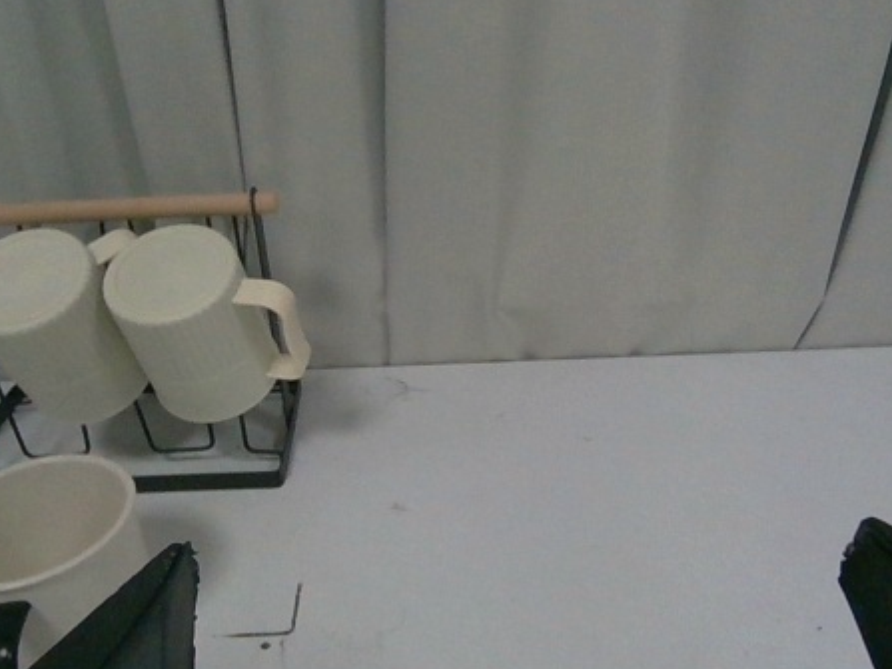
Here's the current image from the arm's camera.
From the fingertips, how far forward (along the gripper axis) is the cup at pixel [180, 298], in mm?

Roughly 311 mm.

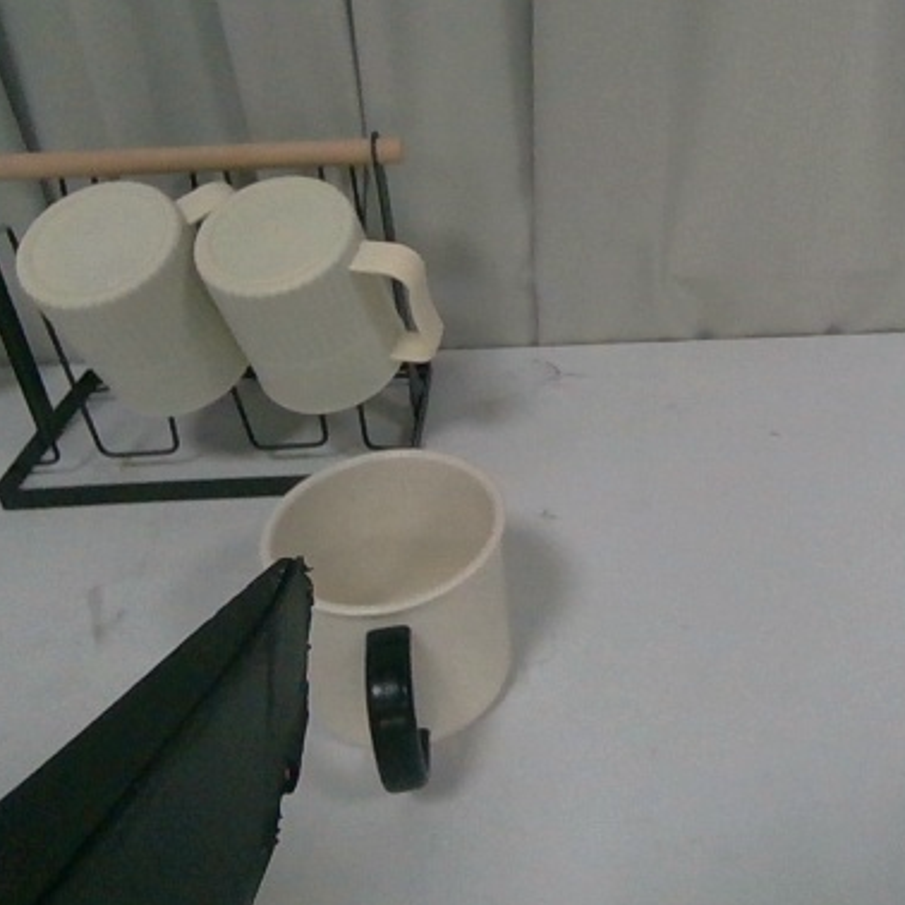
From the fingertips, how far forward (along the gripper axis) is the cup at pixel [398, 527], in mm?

Roughly 253 mm.

